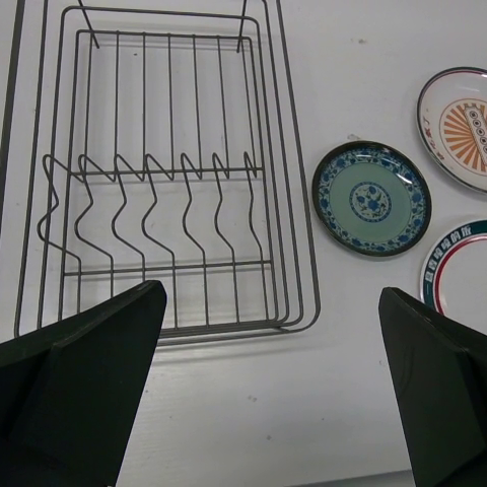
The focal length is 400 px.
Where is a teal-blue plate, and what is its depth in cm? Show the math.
Pixel: (372, 205)
Endpoints: (335, 148), (407, 249)
Size in the image = √((407 - 335)² + (249 - 148)²) = 124 px
Physical size ≈ 15.0 cm
Distance from the camera = focal length × physical size / size in the image = 400 × 15.0 / 124 = 48.4 cm
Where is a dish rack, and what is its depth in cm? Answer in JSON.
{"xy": [151, 164], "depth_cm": 46.0}
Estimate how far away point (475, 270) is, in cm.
48.9
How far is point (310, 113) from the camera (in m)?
0.519
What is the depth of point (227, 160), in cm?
47.5
